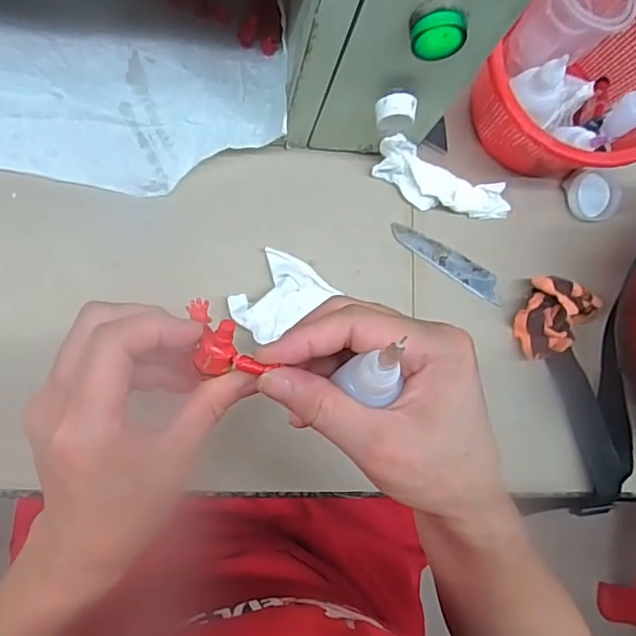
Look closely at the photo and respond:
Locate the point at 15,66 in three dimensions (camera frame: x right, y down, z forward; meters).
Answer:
(-0.216, -0.178, 0.376)

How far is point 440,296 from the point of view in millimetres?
442

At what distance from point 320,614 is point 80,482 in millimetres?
125

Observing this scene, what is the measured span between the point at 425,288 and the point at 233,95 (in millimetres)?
206

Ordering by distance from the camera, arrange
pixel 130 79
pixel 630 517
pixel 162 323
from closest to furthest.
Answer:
pixel 162 323 < pixel 130 79 < pixel 630 517

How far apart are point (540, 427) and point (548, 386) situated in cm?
3.3

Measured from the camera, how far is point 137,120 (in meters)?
0.39

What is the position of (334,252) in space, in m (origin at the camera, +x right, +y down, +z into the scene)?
(0.010, -0.049, 0.429)

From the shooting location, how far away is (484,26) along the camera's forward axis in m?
0.32

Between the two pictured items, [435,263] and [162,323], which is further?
[435,263]

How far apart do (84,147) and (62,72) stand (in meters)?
0.05

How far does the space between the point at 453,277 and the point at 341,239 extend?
94mm

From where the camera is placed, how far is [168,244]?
40.5 cm

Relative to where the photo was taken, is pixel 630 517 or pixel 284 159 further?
pixel 630 517

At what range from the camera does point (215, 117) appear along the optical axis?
1.318ft

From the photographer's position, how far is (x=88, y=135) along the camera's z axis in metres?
0.39

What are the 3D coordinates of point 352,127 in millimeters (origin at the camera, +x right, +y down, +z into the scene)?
(21, -133, 405)

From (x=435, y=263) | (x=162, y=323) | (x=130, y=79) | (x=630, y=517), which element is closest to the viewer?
(x=162, y=323)

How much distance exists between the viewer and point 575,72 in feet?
1.65

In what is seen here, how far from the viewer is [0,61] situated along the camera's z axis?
1.228 ft

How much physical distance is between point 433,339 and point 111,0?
0.36m

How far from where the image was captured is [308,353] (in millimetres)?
221

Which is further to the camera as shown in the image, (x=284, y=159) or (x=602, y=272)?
(x=602, y=272)
